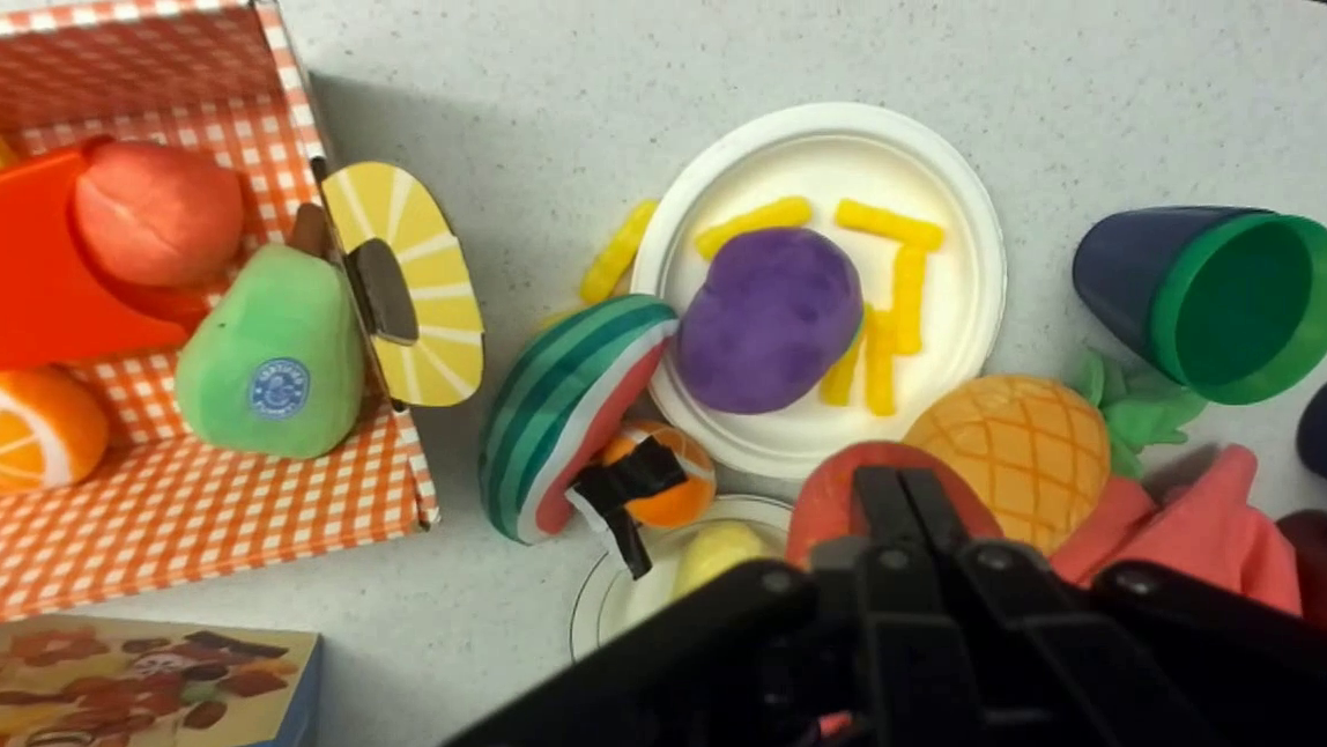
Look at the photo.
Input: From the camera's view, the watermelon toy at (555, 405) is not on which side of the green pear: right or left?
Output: left
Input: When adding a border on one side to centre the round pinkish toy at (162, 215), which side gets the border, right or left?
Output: left
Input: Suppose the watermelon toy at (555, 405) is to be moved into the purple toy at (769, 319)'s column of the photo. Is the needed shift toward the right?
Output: yes
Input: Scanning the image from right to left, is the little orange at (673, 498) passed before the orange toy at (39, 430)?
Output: yes
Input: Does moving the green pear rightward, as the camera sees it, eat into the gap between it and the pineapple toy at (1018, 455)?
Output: yes
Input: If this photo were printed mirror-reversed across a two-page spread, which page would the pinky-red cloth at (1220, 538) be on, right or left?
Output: left
